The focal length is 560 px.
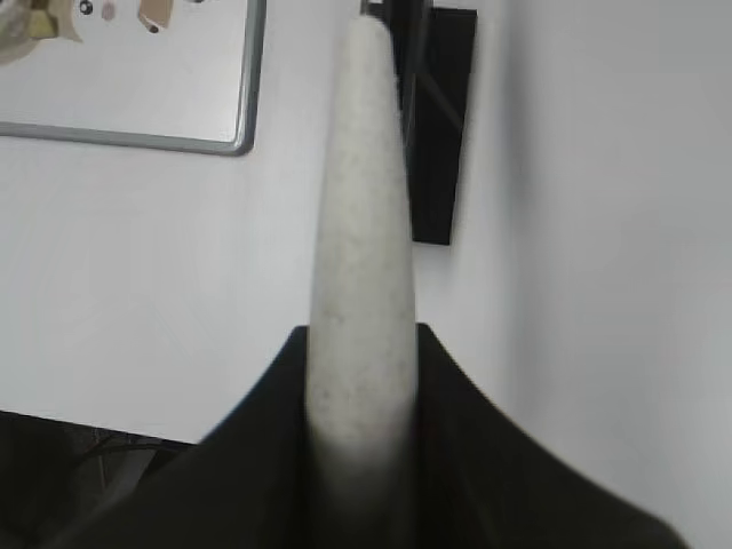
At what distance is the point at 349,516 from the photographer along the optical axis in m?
0.087

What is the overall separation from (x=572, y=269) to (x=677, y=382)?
0.325 ft

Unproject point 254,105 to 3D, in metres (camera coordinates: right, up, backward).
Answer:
(-0.080, 0.104, -0.398)

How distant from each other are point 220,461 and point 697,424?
15.28 inches

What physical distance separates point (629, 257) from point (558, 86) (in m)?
0.123

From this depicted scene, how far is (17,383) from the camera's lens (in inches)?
16.39

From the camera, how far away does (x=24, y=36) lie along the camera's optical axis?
0.412 m

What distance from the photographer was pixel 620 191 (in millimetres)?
373

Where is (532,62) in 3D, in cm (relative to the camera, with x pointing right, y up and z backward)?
(11.0, 12.8, -37.8)

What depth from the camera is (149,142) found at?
0.401m

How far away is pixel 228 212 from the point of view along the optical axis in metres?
0.401

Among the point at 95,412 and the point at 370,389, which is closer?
the point at 370,389

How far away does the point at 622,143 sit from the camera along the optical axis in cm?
37.2

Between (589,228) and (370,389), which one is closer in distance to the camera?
(370,389)

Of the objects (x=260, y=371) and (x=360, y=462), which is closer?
(x=360, y=462)

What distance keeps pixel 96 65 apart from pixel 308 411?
1.306ft

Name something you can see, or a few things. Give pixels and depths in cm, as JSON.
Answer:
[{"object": "cleaver", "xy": [444, 149], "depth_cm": 38.0}]

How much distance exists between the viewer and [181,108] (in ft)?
1.311
